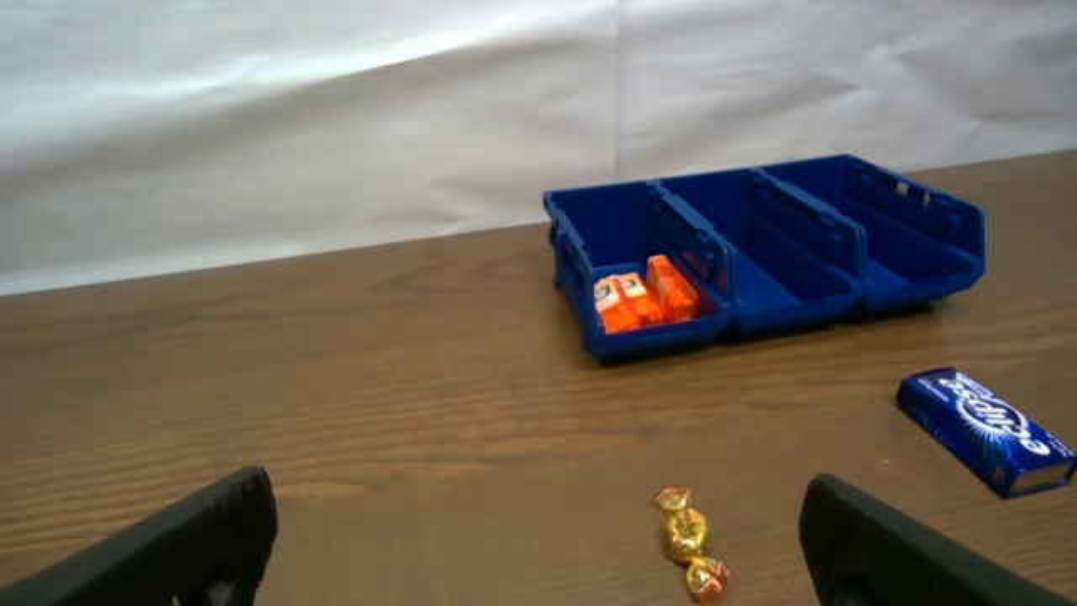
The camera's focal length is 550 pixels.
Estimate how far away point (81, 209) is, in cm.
53.9
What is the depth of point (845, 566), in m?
0.078
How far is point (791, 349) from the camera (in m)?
0.399
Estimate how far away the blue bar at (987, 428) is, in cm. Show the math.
True size ≈ 4.1 cm
Endpoints: (962, 462), (1007, 403)
Size in the image = √((1007 - 962)² + (462 - 403)²) = 74 px
Depth = focal length × true size / size in the image = 550 × 4.1 / 74 = 30.5 cm
